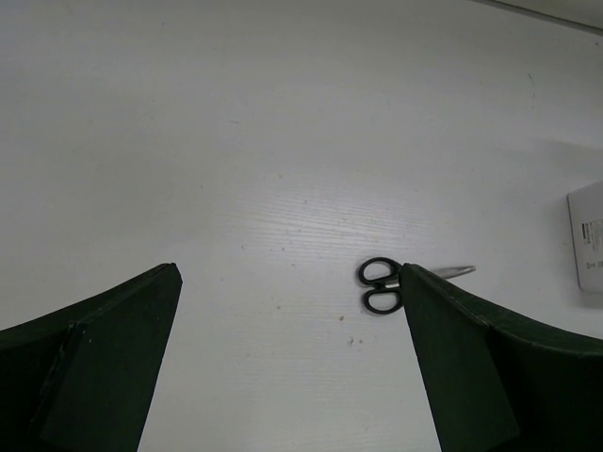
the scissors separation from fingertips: 29.4 centimetres
